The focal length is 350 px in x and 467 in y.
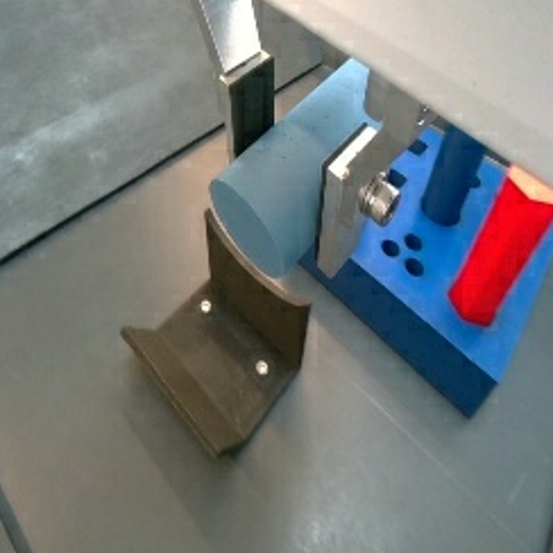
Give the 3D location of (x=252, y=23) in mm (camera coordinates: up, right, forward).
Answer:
(71, -9, 131)

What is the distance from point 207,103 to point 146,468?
38.8 centimetres

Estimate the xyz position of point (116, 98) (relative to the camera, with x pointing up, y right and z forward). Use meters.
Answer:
(0.170, -0.203, 0.445)

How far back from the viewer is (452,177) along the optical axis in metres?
0.345

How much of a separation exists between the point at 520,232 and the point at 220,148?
14.84 inches

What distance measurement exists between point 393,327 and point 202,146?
326 mm

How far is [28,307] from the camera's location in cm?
34.8

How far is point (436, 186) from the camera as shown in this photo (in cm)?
36.0

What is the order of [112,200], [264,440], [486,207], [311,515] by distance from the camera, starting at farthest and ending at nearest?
1. [112,200]
2. [486,207]
3. [264,440]
4. [311,515]

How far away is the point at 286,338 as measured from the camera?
316 mm

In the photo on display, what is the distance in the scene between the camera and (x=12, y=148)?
1.250 ft

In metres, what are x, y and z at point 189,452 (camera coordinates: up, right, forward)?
(-0.107, -0.071, 0.286)

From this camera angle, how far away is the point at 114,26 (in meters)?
0.451

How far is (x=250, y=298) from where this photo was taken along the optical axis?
33.0 cm

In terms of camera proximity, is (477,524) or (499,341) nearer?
(477,524)

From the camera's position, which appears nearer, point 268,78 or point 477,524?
point 268,78

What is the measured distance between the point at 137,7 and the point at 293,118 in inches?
17.45

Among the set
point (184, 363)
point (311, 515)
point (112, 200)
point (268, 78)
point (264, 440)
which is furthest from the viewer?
point (112, 200)

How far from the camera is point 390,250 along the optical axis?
0.360 m

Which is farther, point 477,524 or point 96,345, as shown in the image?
point 96,345

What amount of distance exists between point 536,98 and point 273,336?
0.284 metres

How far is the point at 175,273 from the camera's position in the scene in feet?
1.254
